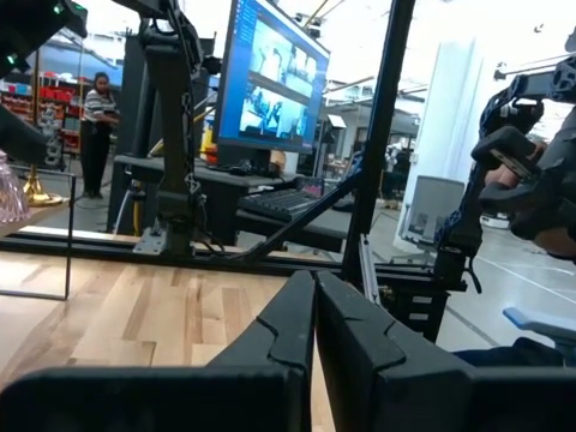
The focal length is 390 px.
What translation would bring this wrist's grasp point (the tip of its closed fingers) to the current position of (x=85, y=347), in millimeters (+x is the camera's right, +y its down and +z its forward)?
(-207, 109, 266)

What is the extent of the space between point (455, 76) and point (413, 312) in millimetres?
3295

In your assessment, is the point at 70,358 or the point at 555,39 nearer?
the point at 70,358

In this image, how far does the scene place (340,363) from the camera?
81 mm

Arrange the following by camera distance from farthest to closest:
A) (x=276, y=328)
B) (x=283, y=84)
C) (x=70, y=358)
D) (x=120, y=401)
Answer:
(x=283, y=84) → (x=70, y=358) → (x=276, y=328) → (x=120, y=401)

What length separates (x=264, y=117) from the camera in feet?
3.85

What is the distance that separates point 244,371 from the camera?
0.04m

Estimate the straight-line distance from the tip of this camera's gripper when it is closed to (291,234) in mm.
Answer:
646

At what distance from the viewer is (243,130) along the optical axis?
3.558ft

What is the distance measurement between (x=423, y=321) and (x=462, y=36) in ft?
11.34

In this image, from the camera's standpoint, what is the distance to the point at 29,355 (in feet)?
1.16

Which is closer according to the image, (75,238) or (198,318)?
(198,318)

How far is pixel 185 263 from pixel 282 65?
80.4cm

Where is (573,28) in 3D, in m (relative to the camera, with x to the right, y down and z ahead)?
(2.375, -1.567, 3.279)

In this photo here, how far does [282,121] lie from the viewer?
1283 millimetres

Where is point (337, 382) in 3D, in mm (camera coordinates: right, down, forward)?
(11, 35, 82)

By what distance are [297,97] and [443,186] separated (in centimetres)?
242.4

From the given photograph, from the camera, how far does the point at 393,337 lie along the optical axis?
6.8cm

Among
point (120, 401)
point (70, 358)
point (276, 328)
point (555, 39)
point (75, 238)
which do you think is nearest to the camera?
point (120, 401)

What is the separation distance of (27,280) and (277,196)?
69.4 centimetres

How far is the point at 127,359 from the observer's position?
1.232ft

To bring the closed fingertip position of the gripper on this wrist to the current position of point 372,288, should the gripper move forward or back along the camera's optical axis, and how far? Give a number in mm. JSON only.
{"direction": "forward", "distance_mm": 528}

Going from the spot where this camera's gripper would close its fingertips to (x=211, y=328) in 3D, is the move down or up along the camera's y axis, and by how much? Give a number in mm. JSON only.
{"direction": "down", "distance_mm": 111}

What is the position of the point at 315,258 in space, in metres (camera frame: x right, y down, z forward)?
(0.052, 0.083, 0.761)

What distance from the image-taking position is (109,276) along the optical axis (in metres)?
0.54

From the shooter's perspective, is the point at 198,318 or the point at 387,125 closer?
the point at 198,318

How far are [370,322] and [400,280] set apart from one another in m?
0.74
